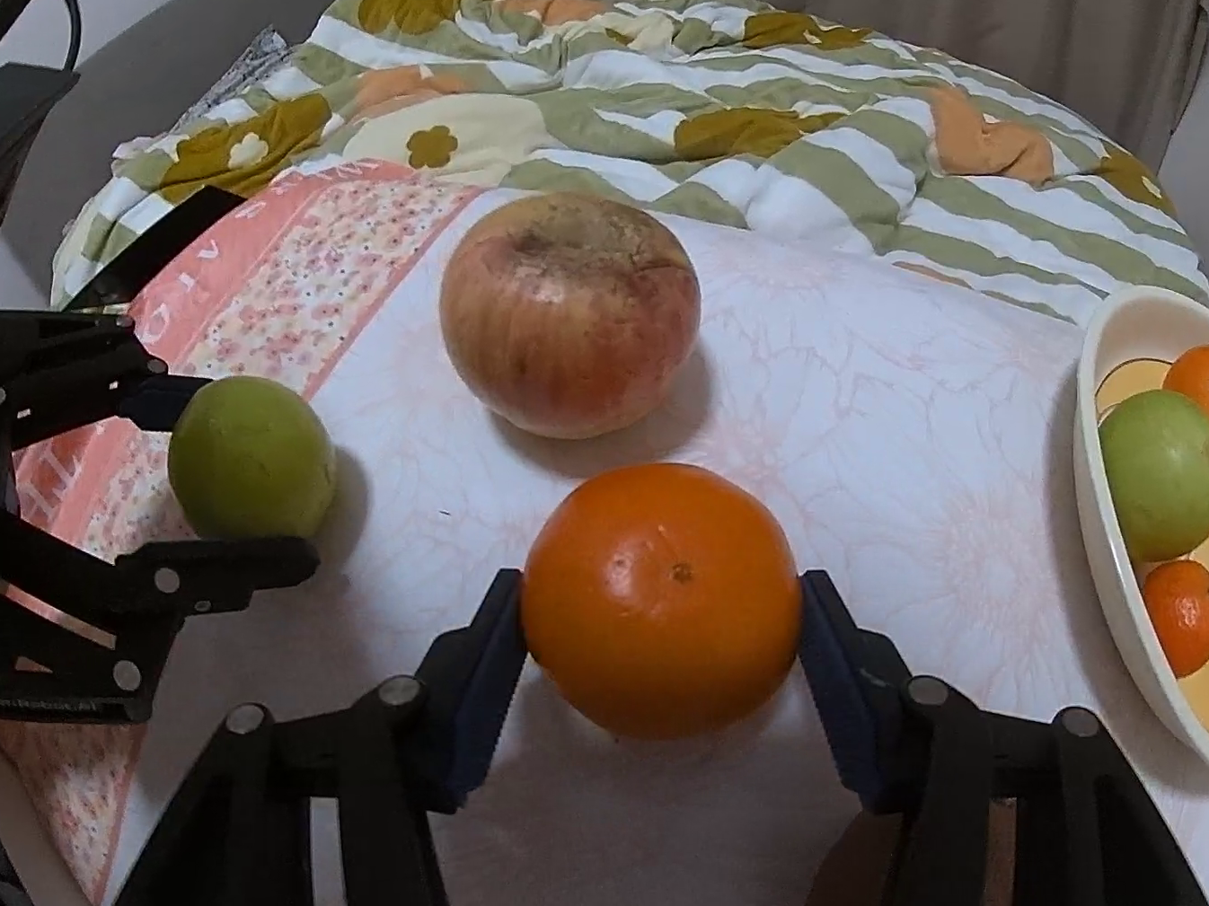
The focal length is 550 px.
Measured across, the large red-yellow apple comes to 2.6 inches.
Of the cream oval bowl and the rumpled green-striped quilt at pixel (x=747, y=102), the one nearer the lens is the cream oval bowl.
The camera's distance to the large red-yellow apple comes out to 4.7 inches.
